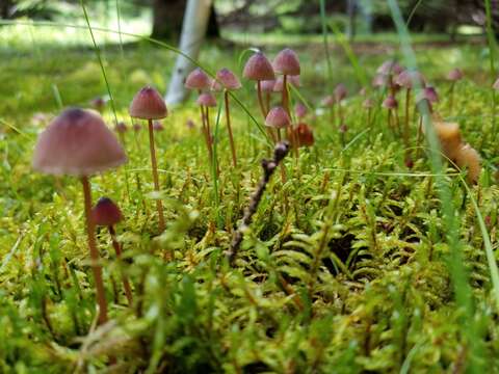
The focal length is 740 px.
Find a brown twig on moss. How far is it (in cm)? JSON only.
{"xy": [257, 197], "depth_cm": 16.1}
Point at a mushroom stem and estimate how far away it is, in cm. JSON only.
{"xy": [94, 252], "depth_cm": 15.9}
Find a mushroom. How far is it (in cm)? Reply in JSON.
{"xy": [80, 160], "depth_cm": 14.6}
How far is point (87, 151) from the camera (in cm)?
14.7
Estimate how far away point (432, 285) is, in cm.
17.2
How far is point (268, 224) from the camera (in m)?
0.204
